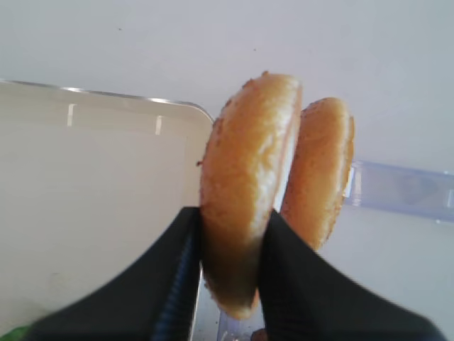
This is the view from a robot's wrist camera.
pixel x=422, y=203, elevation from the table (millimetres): 0
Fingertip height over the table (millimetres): 152
